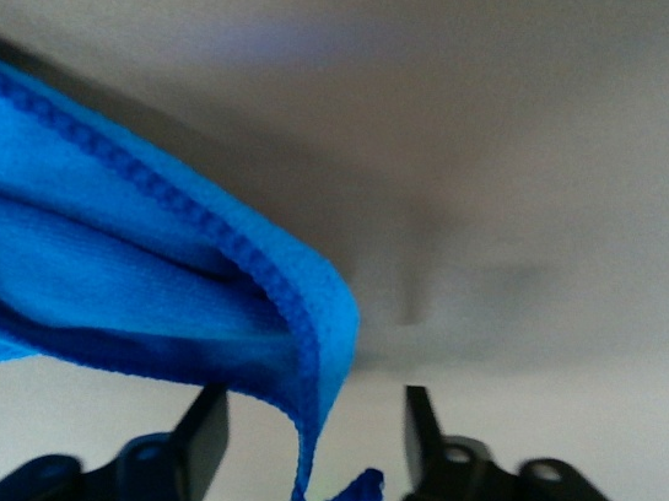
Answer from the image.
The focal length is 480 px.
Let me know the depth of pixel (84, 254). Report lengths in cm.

11.4

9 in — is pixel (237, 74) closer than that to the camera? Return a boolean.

true

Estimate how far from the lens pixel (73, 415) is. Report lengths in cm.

20.8

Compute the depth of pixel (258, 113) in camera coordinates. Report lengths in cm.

9.9

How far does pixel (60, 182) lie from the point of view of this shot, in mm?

107

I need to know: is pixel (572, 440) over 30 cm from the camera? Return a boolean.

false

